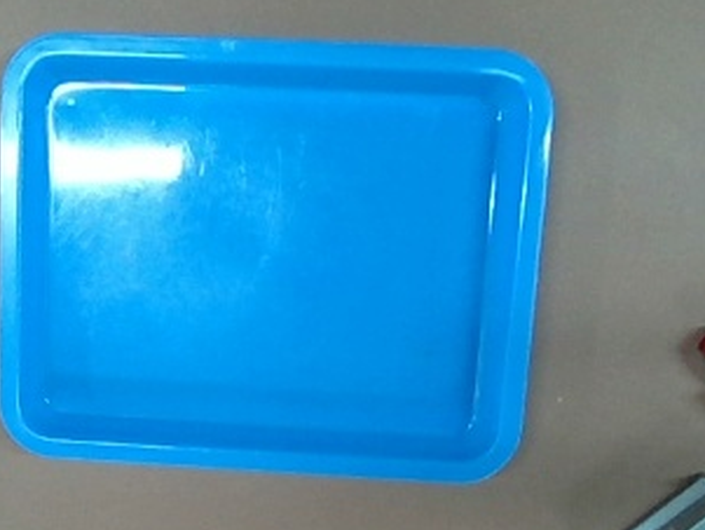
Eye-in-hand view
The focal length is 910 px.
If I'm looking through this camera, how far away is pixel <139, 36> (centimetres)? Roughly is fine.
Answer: 55 cm.
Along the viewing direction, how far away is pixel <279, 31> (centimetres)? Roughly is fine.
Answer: 59 cm.
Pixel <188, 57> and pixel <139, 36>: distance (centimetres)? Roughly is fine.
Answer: 3 cm.
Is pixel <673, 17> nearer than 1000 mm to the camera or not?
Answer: Yep.
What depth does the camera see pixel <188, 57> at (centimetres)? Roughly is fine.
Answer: 56 cm.
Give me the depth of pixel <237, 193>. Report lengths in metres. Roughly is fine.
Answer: 0.59 m.
